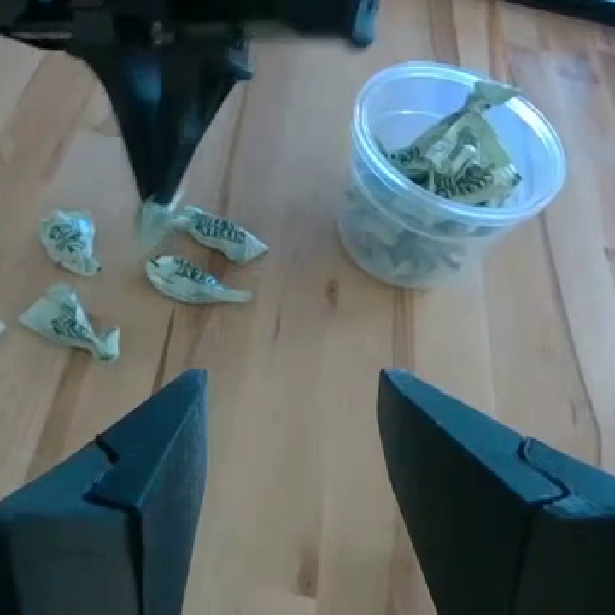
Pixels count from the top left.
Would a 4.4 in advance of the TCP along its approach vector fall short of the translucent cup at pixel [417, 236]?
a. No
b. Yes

b

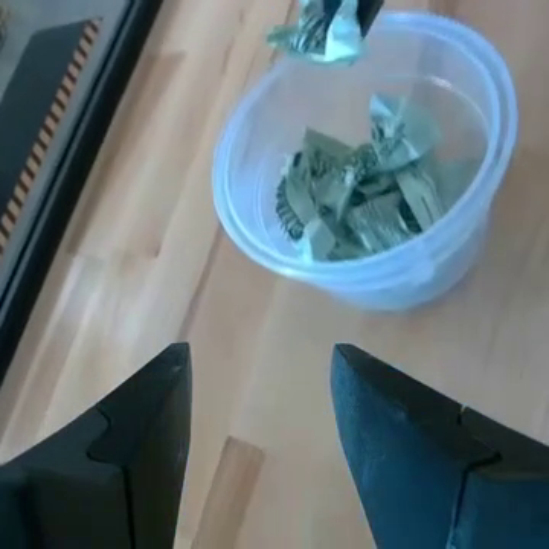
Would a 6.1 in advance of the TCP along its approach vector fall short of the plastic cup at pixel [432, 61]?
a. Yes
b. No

b

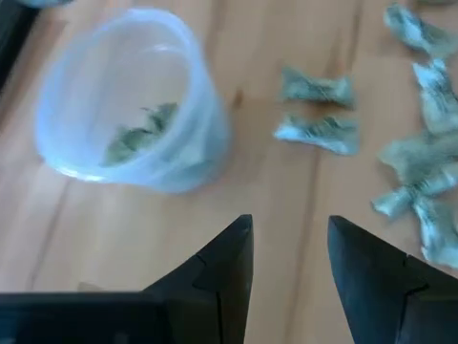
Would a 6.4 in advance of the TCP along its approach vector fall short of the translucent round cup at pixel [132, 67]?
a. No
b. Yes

a

